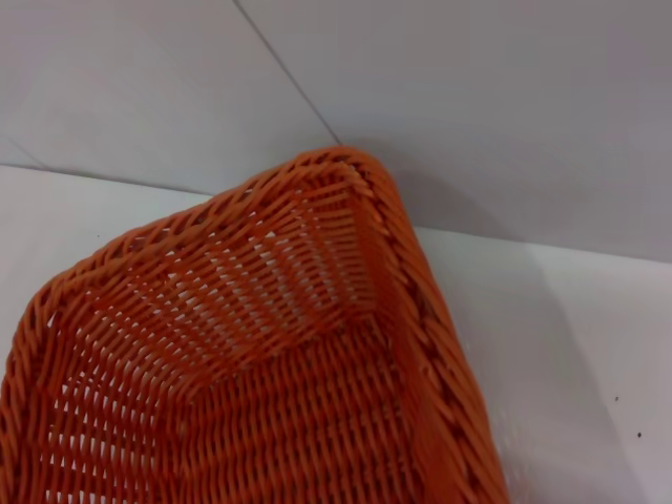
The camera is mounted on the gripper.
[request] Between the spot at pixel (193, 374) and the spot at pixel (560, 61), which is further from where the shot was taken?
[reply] spot at pixel (193, 374)
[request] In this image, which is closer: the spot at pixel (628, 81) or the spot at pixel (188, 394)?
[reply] spot at pixel (628, 81)
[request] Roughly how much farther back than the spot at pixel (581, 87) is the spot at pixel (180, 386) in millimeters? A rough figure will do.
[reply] 153
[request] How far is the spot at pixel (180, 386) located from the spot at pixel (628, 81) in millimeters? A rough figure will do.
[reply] 272
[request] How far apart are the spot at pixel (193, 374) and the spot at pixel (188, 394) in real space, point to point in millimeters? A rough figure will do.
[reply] 12
